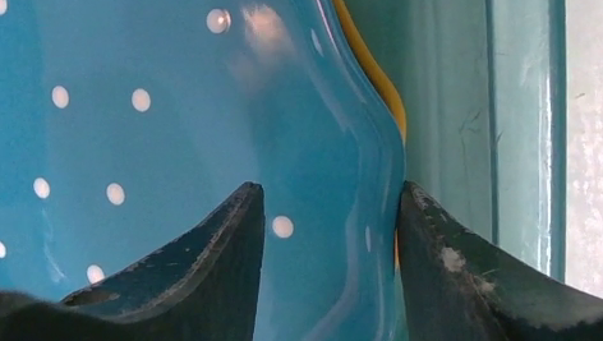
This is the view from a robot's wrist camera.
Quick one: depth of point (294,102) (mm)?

The depth is 156 millimetres.

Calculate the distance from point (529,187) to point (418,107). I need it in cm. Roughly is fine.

It comes to 5 centimetres.

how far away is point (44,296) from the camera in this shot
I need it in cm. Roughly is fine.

21 centimetres from the camera.

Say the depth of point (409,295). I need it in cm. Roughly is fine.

Close to 12 centimetres.

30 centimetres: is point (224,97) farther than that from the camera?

no

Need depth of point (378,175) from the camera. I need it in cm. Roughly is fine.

Looks like 15 centimetres.

